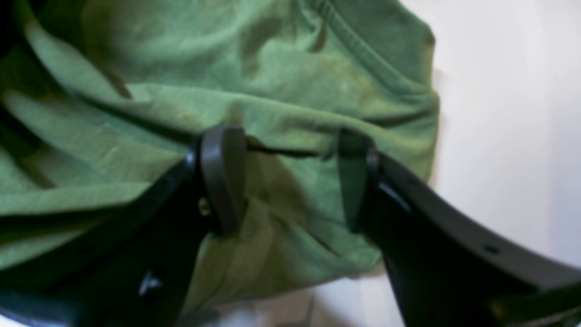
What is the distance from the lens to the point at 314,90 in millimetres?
116

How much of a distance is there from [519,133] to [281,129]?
124mm

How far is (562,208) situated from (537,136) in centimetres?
3.7

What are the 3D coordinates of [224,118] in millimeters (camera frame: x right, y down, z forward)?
(-30, -20, 109)

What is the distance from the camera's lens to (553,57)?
5.12 inches

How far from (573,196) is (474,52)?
0.089m

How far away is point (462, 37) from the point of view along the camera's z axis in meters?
0.135

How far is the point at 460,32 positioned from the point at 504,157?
0.071 m

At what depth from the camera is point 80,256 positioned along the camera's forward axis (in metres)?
0.050

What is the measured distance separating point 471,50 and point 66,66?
0.199 meters

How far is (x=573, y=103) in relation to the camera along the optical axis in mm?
127

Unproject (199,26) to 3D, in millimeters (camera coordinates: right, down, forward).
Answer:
(-43, -64, 116)

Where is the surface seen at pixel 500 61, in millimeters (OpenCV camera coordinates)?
(112, -55, 132)

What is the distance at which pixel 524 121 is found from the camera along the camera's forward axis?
0.420ft

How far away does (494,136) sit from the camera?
129 mm

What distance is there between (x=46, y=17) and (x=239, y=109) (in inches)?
4.01

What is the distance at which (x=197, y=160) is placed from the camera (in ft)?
0.264

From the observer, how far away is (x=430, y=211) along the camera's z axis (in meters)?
0.064
